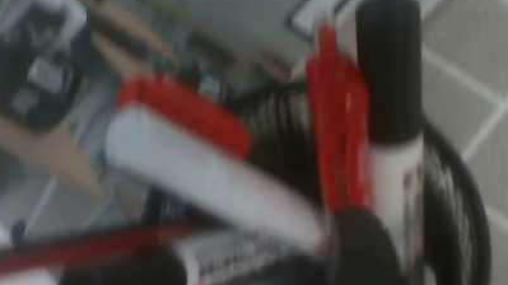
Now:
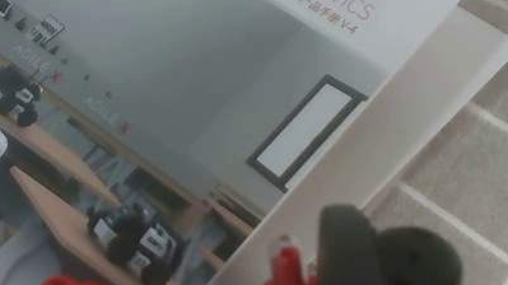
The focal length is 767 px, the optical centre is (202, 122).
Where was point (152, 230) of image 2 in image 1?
[207, 79]
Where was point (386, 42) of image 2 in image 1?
out of view
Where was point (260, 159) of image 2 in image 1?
[294, 21]
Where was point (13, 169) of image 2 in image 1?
[92, 36]
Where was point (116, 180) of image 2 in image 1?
[177, 41]
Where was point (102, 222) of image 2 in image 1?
[167, 75]
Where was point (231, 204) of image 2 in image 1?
[270, 56]
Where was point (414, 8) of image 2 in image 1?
out of view
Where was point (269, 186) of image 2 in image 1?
[301, 43]
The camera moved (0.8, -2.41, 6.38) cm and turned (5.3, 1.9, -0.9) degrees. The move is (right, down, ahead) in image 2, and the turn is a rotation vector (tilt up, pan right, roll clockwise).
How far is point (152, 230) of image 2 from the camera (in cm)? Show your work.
Match in image 1: (207, 79)
Lens distortion: small
Without the rotation = (207, 79) rotated by (-5.3, -1.9, 0.9) degrees = (182, 150)
Shift in y = 150 - 230 = -80 px
Pixels from centre = 150 - 122 = 28 px
Depth = (focal length * move down - pixels from centre * move ahead) / shift = (767 * (-2.41) - 28 * 6.38) / (-80) = (-1848.47 - 178.64) / (-80) = -2027.11 / (-80) = 25.3 cm
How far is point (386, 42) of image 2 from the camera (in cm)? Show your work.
Match in image 1: out of view, so can't triangulate
Depth by eye ≈ 26.9 cm
